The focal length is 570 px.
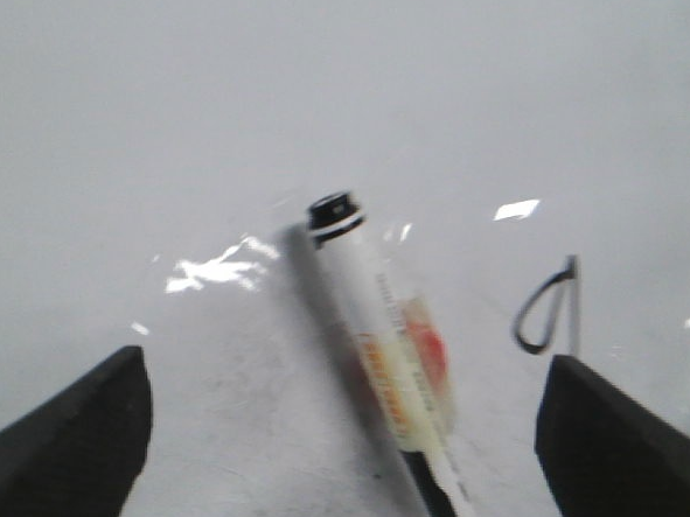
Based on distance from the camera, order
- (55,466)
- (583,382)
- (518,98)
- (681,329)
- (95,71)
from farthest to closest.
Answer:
1. (681,329)
2. (518,98)
3. (95,71)
4. (583,382)
5. (55,466)

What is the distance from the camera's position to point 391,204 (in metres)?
0.22

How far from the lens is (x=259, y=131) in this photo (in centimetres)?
19.5

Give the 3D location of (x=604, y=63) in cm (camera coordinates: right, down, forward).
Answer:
(11.5, -8.6, 25.1)

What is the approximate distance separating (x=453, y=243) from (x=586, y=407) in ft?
0.45

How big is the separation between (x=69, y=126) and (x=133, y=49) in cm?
3.0

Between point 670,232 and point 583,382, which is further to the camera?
point 670,232

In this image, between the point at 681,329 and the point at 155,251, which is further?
the point at 681,329

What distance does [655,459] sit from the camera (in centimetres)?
8.2

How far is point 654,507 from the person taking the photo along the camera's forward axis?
8.1cm

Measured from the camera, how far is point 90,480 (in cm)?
9.2

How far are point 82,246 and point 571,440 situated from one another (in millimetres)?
146

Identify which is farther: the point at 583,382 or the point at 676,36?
the point at 676,36

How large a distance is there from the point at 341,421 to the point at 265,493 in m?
0.04

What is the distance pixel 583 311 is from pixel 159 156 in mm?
192

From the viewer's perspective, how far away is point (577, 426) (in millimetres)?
103

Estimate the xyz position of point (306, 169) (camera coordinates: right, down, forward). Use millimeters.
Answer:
(-14, -32, 203)

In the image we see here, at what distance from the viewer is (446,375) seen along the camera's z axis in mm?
236

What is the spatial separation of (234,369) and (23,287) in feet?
0.23

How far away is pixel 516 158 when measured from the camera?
240 mm

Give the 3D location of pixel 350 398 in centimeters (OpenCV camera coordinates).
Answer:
(0.2, 5.2, 21.8)

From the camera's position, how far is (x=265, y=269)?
20.1cm

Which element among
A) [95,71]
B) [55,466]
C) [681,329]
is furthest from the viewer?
[681,329]
